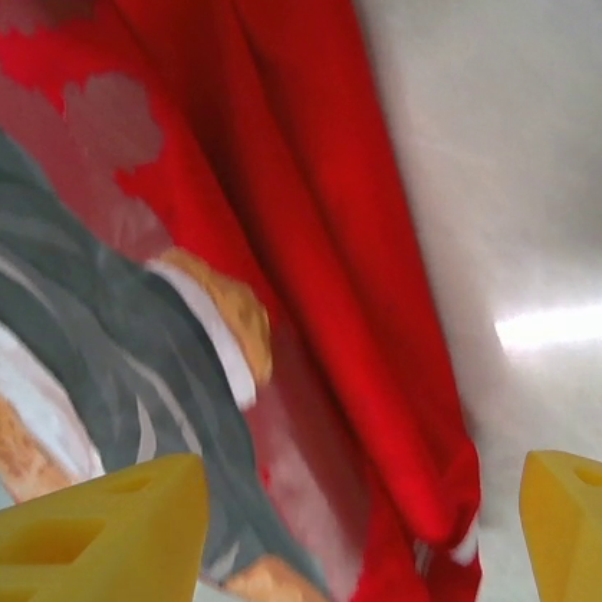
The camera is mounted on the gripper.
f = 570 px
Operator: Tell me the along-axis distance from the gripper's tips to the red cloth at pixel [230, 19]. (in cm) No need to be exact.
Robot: 4 cm
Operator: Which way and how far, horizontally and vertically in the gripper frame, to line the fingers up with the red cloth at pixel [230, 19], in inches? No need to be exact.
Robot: left: 1 in, up: 3 in
